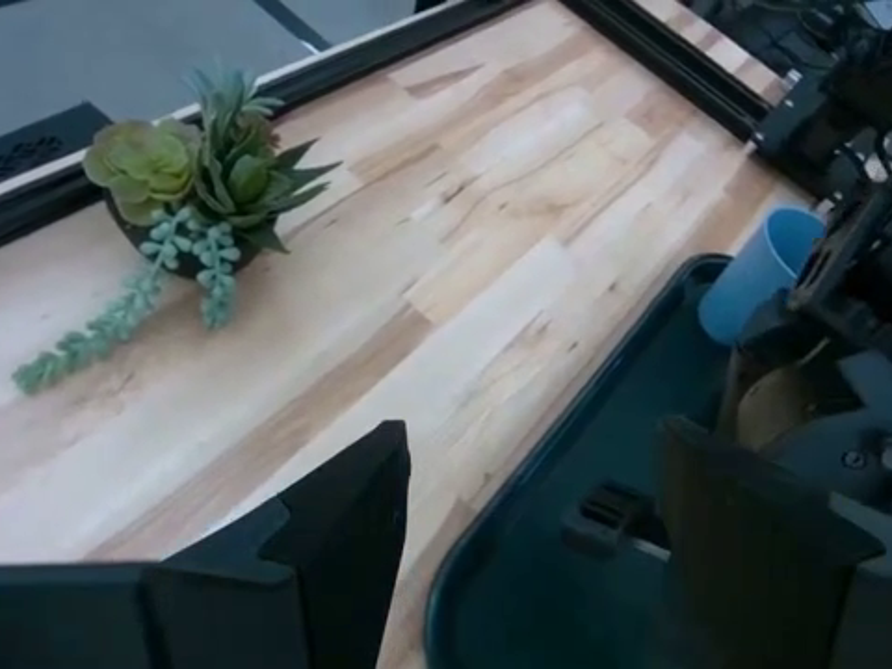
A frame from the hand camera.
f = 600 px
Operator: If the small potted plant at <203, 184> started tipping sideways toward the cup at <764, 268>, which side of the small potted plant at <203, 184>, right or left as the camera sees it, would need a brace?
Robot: right
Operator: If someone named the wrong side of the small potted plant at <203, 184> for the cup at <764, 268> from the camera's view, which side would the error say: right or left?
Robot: left
